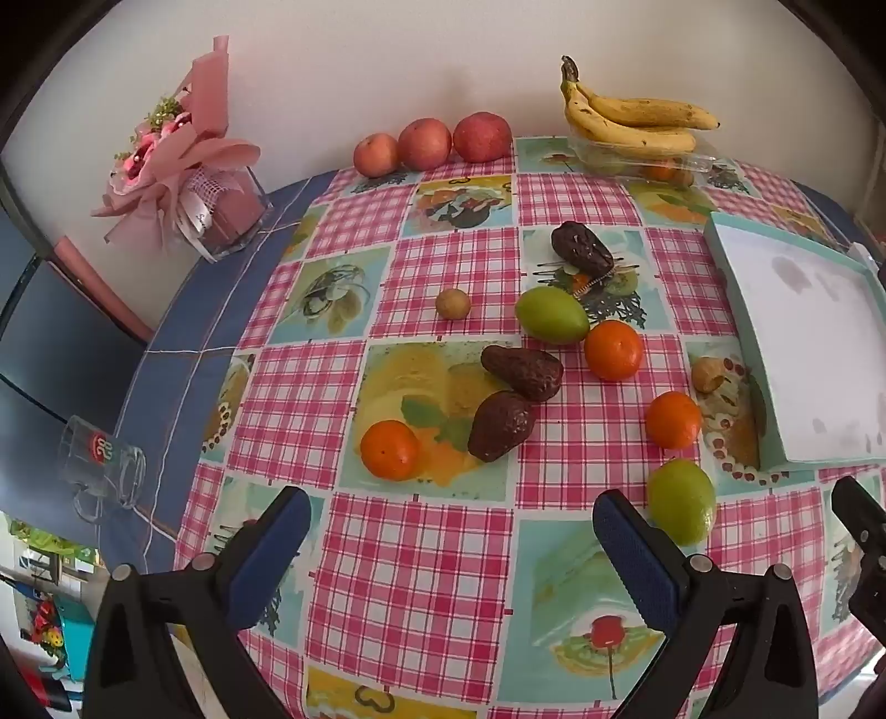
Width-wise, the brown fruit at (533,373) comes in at 2.7 cm.
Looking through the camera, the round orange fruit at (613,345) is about 18.5 cm away.
